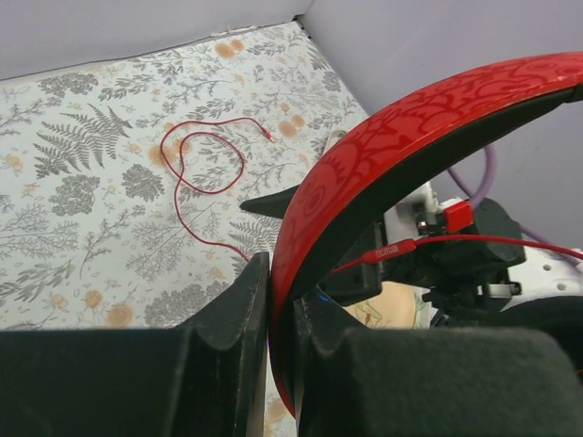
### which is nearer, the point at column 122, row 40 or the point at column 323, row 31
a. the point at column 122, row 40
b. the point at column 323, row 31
a. the point at column 122, row 40

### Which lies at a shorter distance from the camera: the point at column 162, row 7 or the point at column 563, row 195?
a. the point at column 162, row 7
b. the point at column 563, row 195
a. the point at column 162, row 7

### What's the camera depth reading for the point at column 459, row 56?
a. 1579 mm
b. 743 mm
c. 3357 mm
b. 743 mm

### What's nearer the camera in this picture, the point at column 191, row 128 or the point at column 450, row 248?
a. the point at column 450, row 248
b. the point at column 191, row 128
a. the point at column 450, row 248

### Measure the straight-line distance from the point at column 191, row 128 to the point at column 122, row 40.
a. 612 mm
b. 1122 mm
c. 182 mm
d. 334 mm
c. 182 mm

